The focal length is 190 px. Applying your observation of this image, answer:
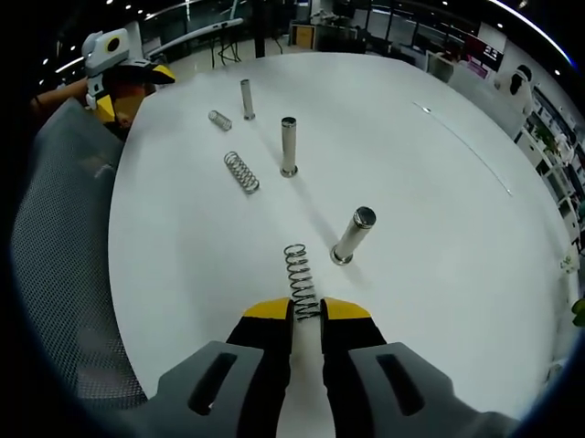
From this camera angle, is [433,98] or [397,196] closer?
[397,196]

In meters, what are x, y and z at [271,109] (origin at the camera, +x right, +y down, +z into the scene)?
(-0.043, -0.158, 0.255)

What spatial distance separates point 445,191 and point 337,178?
0.449 feet

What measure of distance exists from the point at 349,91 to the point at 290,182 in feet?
0.893

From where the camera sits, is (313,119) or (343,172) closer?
(343,172)

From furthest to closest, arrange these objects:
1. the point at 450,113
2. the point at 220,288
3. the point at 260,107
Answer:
1. the point at 450,113
2. the point at 260,107
3. the point at 220,288

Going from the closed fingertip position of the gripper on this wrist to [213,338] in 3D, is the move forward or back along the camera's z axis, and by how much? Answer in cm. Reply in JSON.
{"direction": "back", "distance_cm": 2.2}

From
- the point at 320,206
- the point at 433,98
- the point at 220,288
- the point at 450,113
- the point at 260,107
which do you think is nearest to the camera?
the point at 220,288

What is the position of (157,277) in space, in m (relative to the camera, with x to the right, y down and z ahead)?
(-0.117, 0.051, 0.122)

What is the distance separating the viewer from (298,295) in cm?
12.4

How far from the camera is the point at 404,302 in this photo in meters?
0.119

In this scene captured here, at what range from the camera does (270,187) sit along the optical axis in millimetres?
173

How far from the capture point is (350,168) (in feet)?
0.623

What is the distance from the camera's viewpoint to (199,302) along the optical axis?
0.382 feet

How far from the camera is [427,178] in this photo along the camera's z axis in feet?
0.623

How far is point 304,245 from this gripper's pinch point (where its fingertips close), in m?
0.043

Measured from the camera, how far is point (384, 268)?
0.134 meters

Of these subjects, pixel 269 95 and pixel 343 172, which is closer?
pixel 343 172

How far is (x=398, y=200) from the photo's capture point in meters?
0.170

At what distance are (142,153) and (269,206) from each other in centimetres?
23.5

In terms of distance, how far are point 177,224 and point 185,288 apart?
60 mm

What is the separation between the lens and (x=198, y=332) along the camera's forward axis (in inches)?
4.11

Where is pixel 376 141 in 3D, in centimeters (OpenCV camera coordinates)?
(9.7, -9.4, 21.9)

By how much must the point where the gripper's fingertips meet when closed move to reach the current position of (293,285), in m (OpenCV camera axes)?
(-0.008, -0.014, 0.002)

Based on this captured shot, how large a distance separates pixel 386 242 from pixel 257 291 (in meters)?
0.107

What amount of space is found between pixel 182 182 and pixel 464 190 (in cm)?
34.3

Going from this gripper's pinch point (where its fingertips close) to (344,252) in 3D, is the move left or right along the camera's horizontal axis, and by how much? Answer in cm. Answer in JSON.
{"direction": "right", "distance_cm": 2.6}
